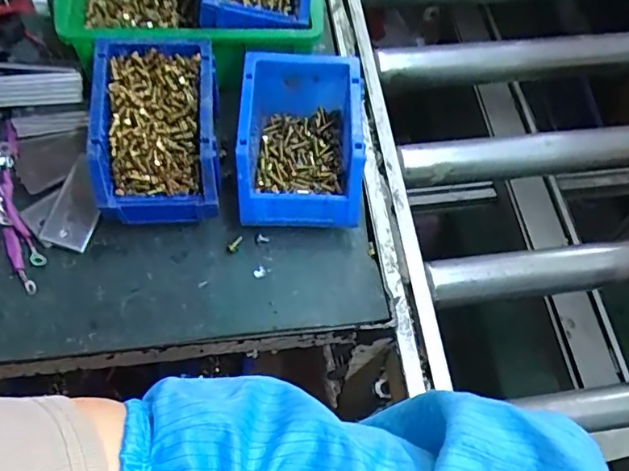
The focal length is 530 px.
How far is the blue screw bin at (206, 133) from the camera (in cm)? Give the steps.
Opposite edges: (152, 41), (152, 224)
True size ≈ 17.0 cm
Size in pixels = 224 - 41 = 183 px
Distance = focal length × true size / size in pixels = 530 × 17.0 / 183 = 49.2 cm
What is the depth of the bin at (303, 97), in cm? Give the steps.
Opposite edges: (299, 54), (299, 226)
True size ≈ 16.3 cm
Size in pixels = 226 - 54 = 172 px
Distance = focal length × true size / size in pixels = 530 × 16.3 / 172 = 50.2 cm
